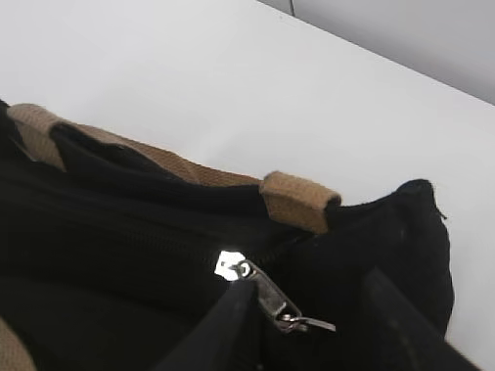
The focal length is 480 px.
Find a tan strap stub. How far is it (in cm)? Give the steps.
Location: (295, 201)
Endpoints: (260, 190), (324, 210)
Size in the image = sqrt((324 - 260)^2 + (210 - 190)^2) = 67 px
True size ≈ 2.2 cm
Depth = focal length * true size / size in the image = 480 * 2.2 / 67 = 15.8 cm
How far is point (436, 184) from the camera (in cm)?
35.9
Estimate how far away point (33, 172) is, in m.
0.19
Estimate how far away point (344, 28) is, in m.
0.46
